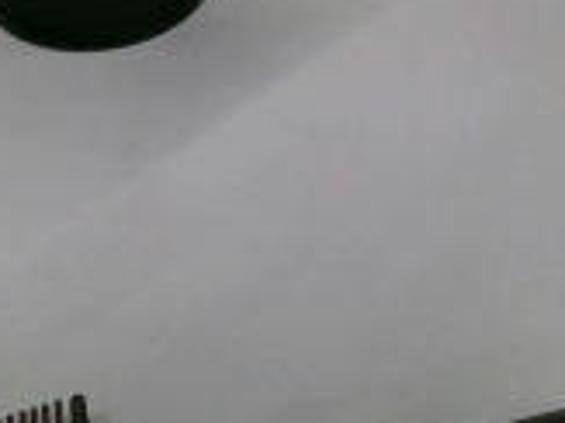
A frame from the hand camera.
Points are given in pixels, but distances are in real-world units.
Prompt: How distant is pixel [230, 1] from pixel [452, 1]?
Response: 77 millimetres.

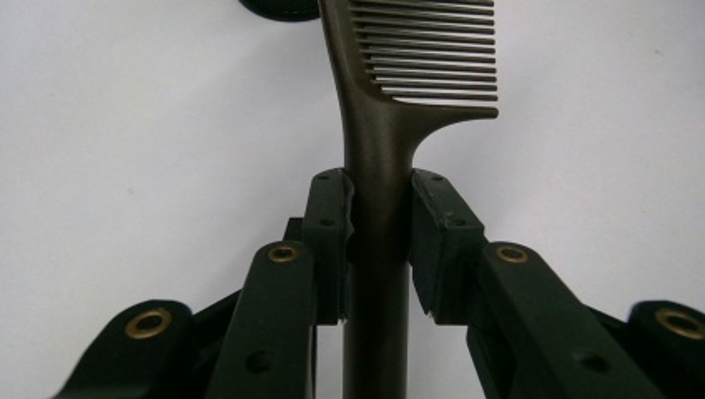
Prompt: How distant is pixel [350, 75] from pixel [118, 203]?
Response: 142 millimetres.

